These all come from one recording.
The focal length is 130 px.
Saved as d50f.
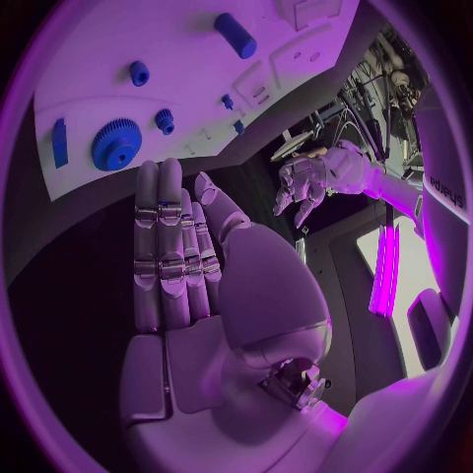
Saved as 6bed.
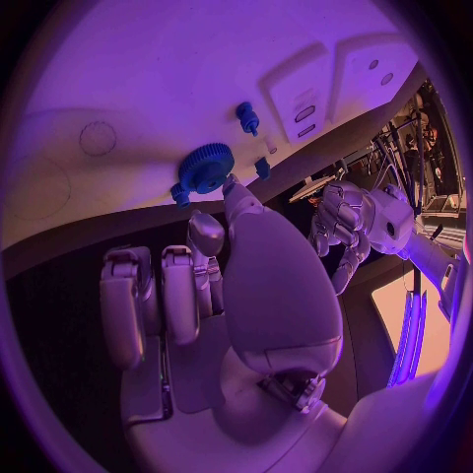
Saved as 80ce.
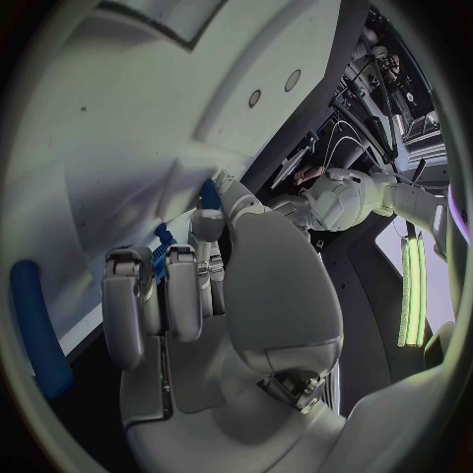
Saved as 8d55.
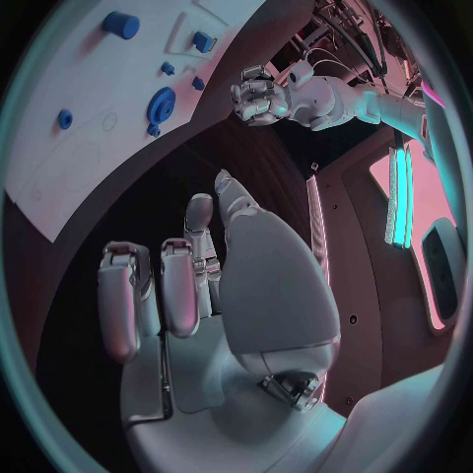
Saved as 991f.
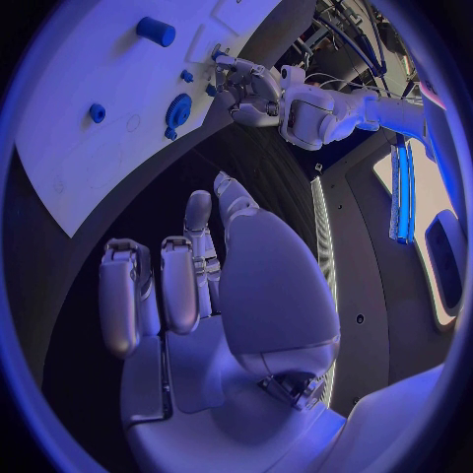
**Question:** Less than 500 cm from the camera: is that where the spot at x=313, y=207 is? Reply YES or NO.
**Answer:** YES.

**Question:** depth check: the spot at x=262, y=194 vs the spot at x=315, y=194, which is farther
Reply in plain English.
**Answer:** That would be the spot at x=315, y=194.

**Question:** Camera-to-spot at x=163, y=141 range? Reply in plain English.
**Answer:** Approximately 23 cm.

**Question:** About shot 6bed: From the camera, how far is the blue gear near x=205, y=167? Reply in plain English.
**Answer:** Approximately 12 cm.

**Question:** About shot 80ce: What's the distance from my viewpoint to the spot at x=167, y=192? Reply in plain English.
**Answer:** Around 9 cm.

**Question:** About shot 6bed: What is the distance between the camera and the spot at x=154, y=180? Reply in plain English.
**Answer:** Around 11 cm.

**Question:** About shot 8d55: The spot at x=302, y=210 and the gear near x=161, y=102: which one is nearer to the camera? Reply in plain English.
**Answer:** The gear near x=161, y=102.

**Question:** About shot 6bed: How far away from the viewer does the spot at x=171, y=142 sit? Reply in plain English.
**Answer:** It's about 8 cm away.

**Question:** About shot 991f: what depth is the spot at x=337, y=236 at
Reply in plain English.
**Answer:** 149 cm from the camera.

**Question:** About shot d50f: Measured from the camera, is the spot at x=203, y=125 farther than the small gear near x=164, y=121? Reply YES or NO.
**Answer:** YES.

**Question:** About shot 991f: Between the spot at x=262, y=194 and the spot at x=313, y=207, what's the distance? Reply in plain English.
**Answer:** Roughly 156 cm in a straight line.

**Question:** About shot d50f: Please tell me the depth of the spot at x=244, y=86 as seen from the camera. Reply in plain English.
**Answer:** 15 cm or so.

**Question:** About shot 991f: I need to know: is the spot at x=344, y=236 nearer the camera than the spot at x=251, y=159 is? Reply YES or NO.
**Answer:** NO.

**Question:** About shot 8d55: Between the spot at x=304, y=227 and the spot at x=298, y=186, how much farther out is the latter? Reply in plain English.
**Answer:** Close to 34 cm.

